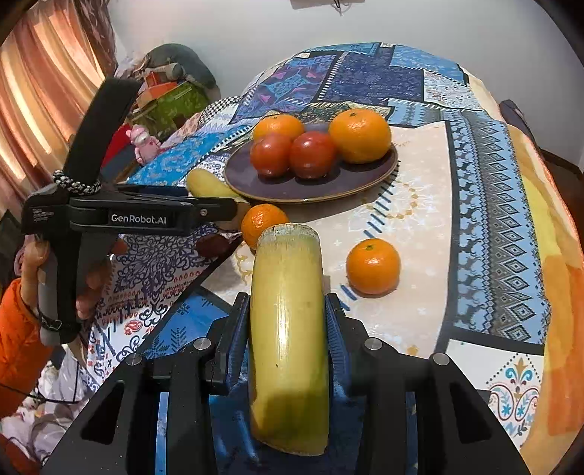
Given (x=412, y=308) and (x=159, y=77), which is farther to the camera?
(x=159, y=77)

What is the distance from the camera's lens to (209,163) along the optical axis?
1.027 feet

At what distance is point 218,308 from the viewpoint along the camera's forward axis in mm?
146

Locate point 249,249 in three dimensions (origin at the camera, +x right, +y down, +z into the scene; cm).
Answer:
(-3.5, 1.0, 18.6)

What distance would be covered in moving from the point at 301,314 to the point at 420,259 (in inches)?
3.84

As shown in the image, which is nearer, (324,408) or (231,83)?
(324,408)

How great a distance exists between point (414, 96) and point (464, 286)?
38.4 centimetres

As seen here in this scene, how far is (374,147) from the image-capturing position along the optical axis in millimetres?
204

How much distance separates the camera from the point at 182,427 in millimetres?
39

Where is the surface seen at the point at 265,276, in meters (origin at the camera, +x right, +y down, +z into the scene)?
(-0.013, 0.020, 0.114)

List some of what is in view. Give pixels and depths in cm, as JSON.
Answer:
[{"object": "held cane", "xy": [288, 333], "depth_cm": 9.5}]

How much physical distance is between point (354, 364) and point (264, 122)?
0.876 ft

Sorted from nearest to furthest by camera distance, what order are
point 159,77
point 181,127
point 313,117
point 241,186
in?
point 241,186
point 313,117
point 181,127
point 159,77

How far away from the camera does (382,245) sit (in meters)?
0.130

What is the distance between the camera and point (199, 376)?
2.33 inches

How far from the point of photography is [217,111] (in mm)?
866

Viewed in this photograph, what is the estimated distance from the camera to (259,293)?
11.1 centimetres

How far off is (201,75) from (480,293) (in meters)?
1.785
